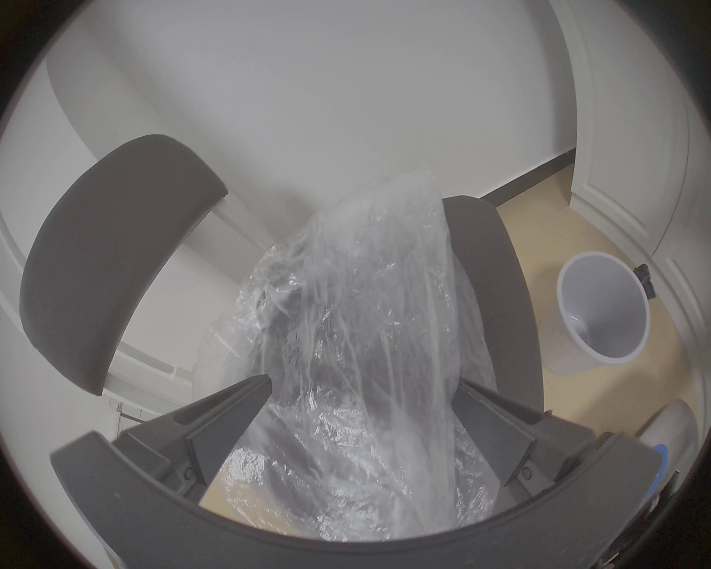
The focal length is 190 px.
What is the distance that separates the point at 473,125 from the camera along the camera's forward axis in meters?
0.44

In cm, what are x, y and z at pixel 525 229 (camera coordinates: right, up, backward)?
(65.7, 21.5, -56.7)

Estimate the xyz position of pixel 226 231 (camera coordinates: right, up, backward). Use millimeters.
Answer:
(-241, 102, -314)

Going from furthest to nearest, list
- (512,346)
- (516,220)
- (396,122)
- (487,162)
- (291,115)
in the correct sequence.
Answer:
1. (516,220)
2. (487,162)
3. (396,122)
4. (291,115)
5. (512,346)

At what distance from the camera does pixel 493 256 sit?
6.19 inches

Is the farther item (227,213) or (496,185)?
(496,185)

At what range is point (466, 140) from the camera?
0.47m

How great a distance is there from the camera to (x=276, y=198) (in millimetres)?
504

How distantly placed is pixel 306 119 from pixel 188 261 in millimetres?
424

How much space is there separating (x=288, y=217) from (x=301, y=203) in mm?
62

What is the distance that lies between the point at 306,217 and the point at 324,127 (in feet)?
0.87

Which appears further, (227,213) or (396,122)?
(396,122)

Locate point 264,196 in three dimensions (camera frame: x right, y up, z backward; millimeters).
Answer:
(-258, 257, -492)

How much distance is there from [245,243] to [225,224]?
0.05 m

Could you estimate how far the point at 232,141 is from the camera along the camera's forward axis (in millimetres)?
365

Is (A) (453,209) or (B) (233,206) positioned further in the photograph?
(B) (233,206)

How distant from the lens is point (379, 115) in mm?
401

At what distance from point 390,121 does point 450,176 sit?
28.2 centimetres

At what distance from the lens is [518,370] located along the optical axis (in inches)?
3.98

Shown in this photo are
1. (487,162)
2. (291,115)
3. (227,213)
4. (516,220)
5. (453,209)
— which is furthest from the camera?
(516,220)

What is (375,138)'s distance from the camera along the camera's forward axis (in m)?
0.45

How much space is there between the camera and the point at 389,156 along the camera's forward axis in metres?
0.49

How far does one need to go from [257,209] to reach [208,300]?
306 millimetres
